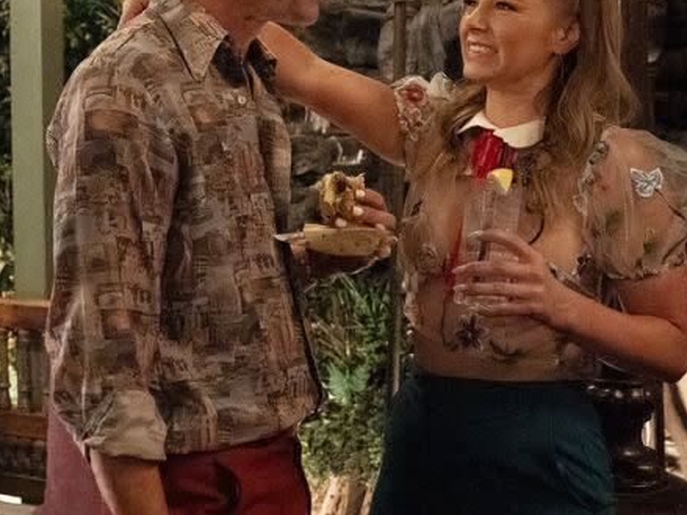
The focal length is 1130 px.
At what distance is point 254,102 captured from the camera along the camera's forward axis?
1.38m

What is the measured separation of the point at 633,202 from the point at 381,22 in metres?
1.94

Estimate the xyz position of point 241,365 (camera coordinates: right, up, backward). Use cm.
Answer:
(-12, -13, -132)

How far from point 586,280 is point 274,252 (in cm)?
50

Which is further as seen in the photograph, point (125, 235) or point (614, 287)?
point (614, 287)

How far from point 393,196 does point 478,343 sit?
71.7 inches

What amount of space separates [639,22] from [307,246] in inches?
37.9

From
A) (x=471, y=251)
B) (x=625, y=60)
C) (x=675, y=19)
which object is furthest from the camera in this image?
(x=675, y=19)

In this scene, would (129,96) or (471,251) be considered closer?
(129,96)

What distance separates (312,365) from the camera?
56.2 inches

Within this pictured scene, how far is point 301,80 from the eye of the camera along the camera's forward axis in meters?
1.83

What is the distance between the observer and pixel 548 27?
1616mm

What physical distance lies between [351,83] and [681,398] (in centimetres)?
163

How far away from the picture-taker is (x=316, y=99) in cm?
182

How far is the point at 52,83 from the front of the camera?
3.32m

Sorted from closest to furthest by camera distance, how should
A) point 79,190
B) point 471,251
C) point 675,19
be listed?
point 79,190, point 471,251, point 675,19

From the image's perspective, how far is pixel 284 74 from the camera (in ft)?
6.00

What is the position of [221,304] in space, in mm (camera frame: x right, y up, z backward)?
(-141, -54, -1296)

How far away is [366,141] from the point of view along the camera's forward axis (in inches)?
73.5

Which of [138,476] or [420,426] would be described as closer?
[138,476]

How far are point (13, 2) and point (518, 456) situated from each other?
2427mm

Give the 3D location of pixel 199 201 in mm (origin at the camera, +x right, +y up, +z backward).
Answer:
(-163, 64, -1267)

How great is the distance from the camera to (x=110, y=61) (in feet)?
4.04
